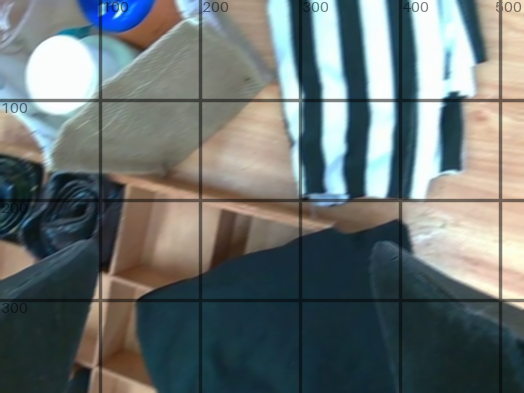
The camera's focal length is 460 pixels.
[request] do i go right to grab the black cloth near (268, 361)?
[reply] Yes.
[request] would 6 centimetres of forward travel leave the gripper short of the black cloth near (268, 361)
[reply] No.
